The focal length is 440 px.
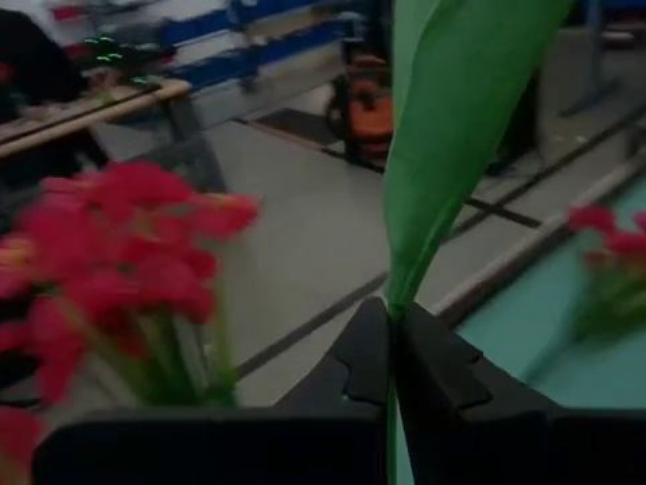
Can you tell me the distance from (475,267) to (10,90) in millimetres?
2486

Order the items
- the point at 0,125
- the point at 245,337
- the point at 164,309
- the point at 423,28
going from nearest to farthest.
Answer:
1. the point at 423,28
2. the point at 164,309
3. the point at 245,337
4. the point at 0,125

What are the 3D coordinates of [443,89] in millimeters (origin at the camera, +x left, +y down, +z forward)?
(-23, -28, 80)

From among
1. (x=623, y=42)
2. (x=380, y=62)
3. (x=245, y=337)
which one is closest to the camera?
(x=245, y=337)

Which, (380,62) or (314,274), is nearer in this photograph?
(314,274)

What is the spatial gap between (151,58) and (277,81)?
1941 millimetres

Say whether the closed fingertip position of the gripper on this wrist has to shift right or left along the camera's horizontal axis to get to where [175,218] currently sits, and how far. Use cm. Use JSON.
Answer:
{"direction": "left", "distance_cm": 8.2}

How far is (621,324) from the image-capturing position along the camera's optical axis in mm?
378

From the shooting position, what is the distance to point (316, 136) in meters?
3.736

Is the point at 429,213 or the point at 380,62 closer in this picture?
the point at 429,213

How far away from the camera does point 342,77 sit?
2.952m

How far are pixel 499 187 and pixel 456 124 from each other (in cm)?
247.3

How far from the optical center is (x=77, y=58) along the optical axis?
99.69 inches

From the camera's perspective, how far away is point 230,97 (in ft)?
14.748

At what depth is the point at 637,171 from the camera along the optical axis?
57.9 centimetres

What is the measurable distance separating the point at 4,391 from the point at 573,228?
89.44 inches

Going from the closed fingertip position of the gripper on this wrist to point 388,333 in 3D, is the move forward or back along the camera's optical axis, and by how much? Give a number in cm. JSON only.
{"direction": "back", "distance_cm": 2.3}

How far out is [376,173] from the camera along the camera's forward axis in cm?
287.4

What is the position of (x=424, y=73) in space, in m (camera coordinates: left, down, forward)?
(-0.019, -0.031, 0.080)

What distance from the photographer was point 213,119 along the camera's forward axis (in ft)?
14.714

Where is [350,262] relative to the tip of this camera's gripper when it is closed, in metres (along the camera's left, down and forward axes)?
(-0.119, 0.075, 2.003)

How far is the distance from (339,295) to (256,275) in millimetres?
527

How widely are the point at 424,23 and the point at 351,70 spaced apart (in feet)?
10.189

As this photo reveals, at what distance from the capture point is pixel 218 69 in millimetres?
4358

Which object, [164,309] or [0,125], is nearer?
[164,309]

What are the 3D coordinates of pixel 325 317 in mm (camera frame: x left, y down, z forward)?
(-12, 311, 1818)

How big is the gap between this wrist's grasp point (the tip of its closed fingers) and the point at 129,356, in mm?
115
